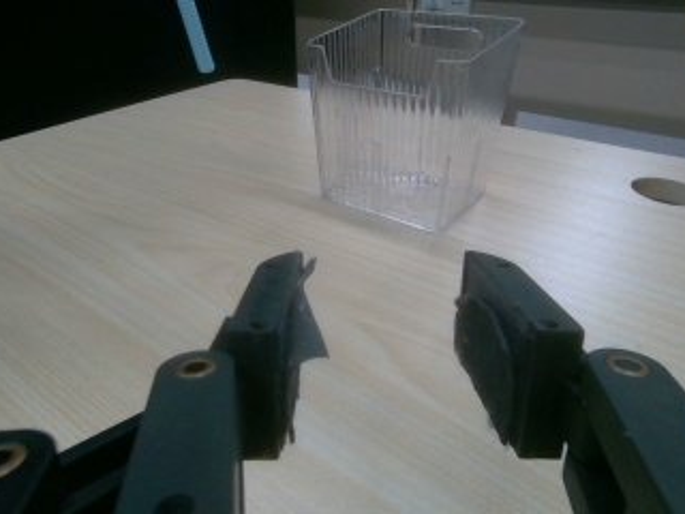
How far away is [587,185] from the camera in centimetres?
35.2

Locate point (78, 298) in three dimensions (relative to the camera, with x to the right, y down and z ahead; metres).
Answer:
(-0.142, 0.022, 0.246)

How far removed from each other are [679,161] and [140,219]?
426mm

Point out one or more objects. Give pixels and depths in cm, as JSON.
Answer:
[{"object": "box", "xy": [412, 114], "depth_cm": 26.2}]

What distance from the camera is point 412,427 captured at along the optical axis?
0.593 ft

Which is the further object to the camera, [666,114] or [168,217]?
[666,114]

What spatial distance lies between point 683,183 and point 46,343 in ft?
1.420

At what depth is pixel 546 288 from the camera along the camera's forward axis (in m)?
0.250

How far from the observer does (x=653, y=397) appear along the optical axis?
2.39 inches

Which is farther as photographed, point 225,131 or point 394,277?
point 225,131

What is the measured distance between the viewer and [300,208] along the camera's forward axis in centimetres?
32.6

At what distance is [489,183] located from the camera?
0.357 meters

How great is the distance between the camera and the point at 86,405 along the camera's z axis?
0.624 ft

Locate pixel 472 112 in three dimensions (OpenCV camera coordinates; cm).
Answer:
(7.3, -8.2, 26.4)

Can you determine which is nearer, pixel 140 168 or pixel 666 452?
pixel 666 452

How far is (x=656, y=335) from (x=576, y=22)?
4.238 ft

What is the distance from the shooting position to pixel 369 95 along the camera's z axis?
0.273 metres

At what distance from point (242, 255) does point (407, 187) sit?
4.31 inches
